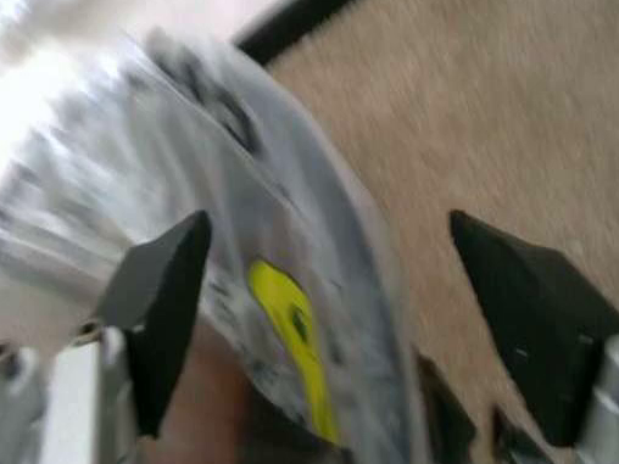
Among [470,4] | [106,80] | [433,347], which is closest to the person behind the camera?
[106,80]

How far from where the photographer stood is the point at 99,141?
0.164m

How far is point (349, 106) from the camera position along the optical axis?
44.3 centimetres

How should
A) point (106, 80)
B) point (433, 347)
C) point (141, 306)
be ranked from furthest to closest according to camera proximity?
1. point (433, 347)
2. point (106, 80)
3. point (141, 306)

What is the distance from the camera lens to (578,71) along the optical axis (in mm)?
357

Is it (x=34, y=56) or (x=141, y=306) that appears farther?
(x=34, y=56)

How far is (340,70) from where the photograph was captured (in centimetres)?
45.9

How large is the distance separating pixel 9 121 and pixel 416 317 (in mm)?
493

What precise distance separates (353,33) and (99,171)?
0.361 meters

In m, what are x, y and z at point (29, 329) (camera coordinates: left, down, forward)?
(0.135, 0.035, 0.182)

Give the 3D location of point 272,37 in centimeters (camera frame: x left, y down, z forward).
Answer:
(4.6, -17.8, 48.1)

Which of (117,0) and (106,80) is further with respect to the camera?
(117,0)

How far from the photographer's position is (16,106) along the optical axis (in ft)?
1.461

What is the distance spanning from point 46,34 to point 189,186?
0.314m

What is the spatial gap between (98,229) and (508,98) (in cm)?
35.6

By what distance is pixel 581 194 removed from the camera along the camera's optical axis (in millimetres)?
330

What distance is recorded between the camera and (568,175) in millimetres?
337

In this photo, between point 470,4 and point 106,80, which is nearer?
point 106,80

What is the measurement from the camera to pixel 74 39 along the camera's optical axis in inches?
15.67

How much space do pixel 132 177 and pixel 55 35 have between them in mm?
301

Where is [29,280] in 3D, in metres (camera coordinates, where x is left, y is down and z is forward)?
(0.133, 0.017, 0.180)

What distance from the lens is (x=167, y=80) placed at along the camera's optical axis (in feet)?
0.485

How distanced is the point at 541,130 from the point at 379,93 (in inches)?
6.11
